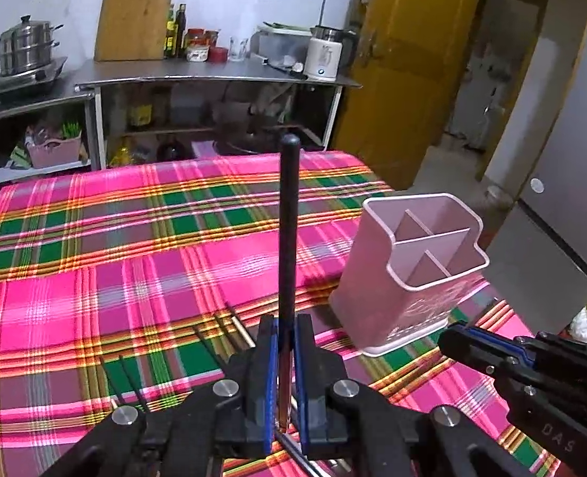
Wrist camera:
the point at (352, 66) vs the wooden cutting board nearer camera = wooden cutting board
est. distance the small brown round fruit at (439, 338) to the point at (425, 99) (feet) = No small brown round fruit in this image.
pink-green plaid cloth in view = YES.
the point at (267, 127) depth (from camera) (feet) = 5.2
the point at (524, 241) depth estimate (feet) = 3.4
